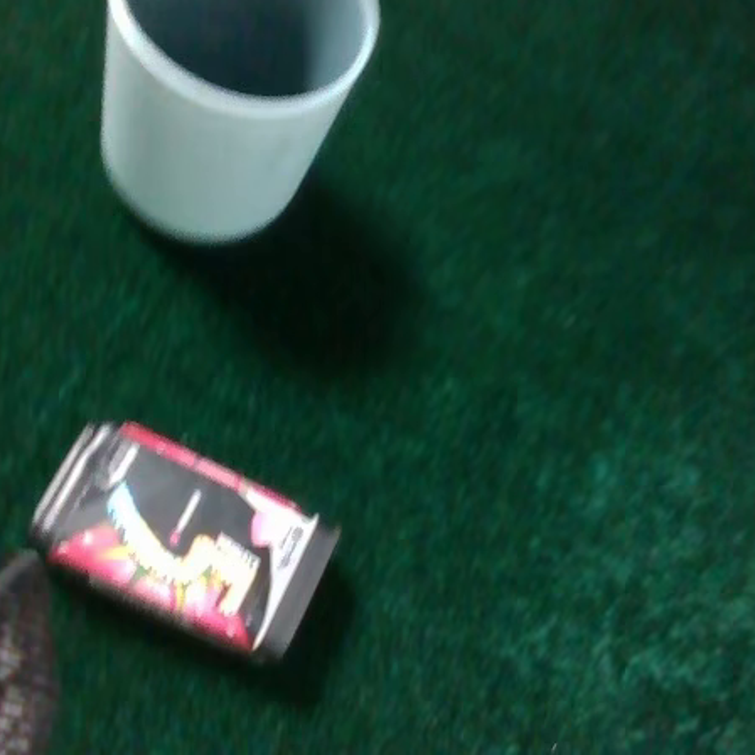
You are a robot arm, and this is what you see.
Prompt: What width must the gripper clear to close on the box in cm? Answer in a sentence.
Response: To grasp the box, the gripper must open about 4.4 cm.

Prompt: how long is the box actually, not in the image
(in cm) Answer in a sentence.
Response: Measured along its longest side, the box is about 7.8 cm.

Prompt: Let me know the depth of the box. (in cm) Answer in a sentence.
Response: The depth of the box is 28.2 cm.

